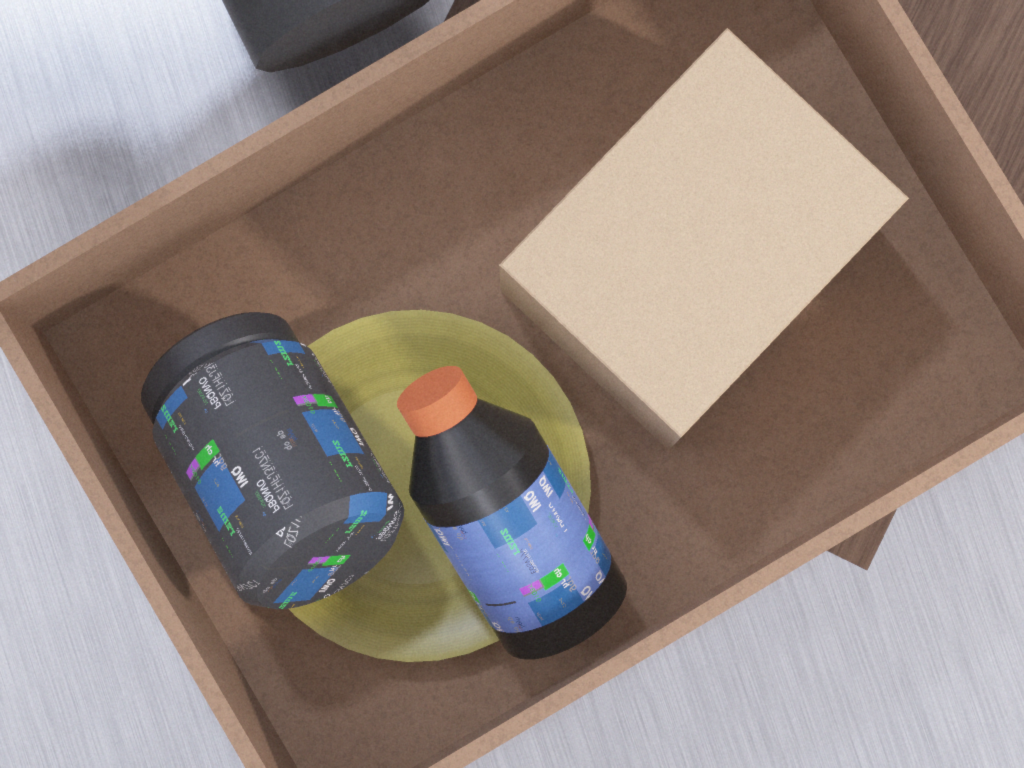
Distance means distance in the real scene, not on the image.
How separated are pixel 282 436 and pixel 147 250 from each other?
11.7cm

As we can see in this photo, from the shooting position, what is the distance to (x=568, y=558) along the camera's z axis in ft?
3.851

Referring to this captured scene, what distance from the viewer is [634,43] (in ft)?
4.180

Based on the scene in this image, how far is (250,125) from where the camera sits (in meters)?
1.275

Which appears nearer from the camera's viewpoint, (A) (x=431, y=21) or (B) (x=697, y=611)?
(B) (x=697, y=611)

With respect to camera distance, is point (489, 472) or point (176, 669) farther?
point (176, 669)

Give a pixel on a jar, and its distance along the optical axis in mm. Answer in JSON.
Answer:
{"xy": [270, 461], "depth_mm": 1153}

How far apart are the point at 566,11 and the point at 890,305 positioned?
0.192 m

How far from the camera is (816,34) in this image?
4.181 feet

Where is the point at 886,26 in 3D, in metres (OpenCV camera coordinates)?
(0.152, -0.145, 1.167)

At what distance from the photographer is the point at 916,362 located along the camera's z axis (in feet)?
4.143

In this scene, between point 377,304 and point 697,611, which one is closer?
point 697,611

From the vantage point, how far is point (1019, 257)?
1.173 metres

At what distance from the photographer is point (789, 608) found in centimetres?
125.8

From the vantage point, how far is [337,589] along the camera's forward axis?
1.200 metres

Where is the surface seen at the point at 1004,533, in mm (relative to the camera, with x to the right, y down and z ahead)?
(216, 65, 1261)

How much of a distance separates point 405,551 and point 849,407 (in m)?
0.204

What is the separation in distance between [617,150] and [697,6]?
0.131m

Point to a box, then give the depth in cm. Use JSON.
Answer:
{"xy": [698, 238], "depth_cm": 117.0}
